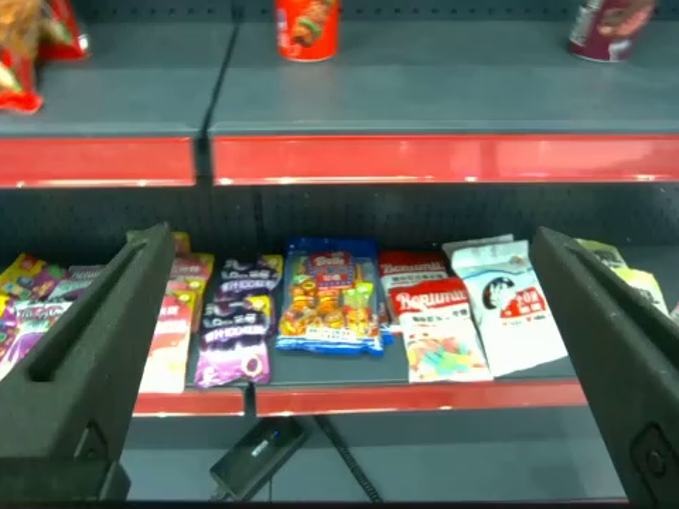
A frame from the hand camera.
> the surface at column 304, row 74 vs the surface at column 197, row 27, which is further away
The surface at column 197, row 27.
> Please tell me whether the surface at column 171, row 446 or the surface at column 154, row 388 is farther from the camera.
The surface at column 171, row 446.
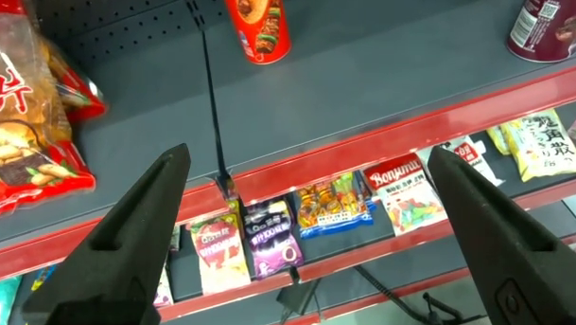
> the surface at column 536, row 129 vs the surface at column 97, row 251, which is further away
The surface at column 536, row 129.
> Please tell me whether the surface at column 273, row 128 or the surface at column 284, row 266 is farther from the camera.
The surface at column 284, row 266.
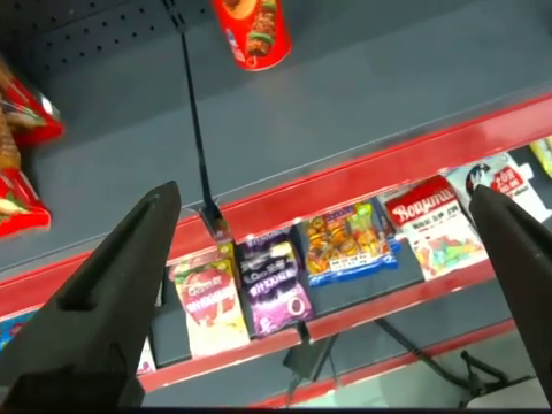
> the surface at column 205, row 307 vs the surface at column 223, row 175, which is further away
The surface at column 205, row 307.
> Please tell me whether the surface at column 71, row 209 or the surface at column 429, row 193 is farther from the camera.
The surface at column 429, row 193.
